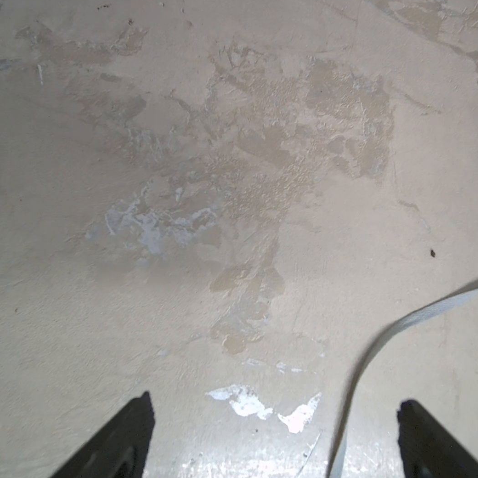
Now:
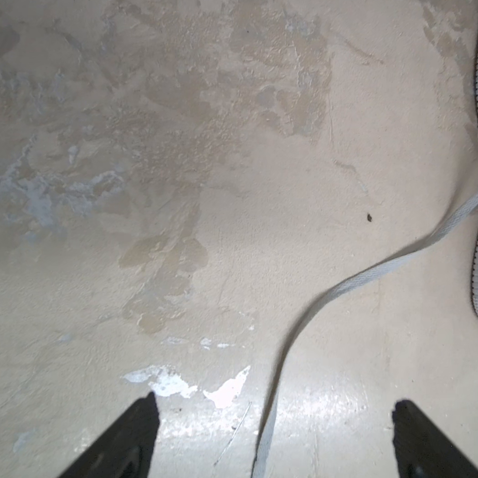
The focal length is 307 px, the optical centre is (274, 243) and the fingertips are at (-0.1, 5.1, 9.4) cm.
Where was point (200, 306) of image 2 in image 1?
[277, 331]
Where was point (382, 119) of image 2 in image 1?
[441, 162]
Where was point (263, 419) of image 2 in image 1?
[334, 449]
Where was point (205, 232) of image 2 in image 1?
[283, 263]
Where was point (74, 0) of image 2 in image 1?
[186, 74]
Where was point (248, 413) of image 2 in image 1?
[319, 441]
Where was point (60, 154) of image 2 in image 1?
[169, 194]
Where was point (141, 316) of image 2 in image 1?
[225, 336]
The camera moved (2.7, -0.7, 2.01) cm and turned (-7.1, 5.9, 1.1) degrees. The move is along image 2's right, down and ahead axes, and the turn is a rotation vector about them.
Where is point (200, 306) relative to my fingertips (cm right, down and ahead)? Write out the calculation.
Same point in image 1: (277, 331)
Lens distortion: small
With the camera's turn undone = (277, 331) rotated by (7.1, -5.9, -1.1) degrees = (247, 292)
Disparity in x = 247 - 200 = 47 px
Pixels from centre = 247 - 274 = -27 px
Depth = (focal length × move right - pixels from centre × move ahead) / disparity = (307 × 2.7 - (-27) × 2.01) / 47 = (828.9 - (-54.27)) / 47 = 883.17 / 47 = 18.8 cm
Right of the camera ≈ -4.5 cm
Down from the camera ≈ 3.6 cm
Offset = (right, down, depth) - fingertips = (-4.5, 3.6, 18.8) - (-0.1, 5.1, 9.4) = (-4.4, -1.5, 9.4) cm
Between the fingers? no
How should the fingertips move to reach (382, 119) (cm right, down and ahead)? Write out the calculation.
Same point in image 1: (441, 162)
Lens distortion: small
With the camera's turn undone = (441, 162) rotated by (7.1, -5.9, -1.1) degrees = (406, 122)
Disparity in x = 406 - 382 = 24 px
Pixels from centre = 406 - 274 = 132 px
Depth = (focal length × move right - pixels from centre × move ahead) / disparity = (307 × 2.7 - 132 × 2.01) / 24 = (828.9 - 265.32) / 24 = 563.58 / 24 = 23.5 cm
Right of the camera ≈ 8.3 cm
Down from the camera ≈ -8.9 cm
Offset = (right, down, depth) - fingertips = (8.3, -8.9, 23.5) - (-0.1, 5.1, 9.4) = (8.4, -14.0, 14.1) cm
Between the fingers? no
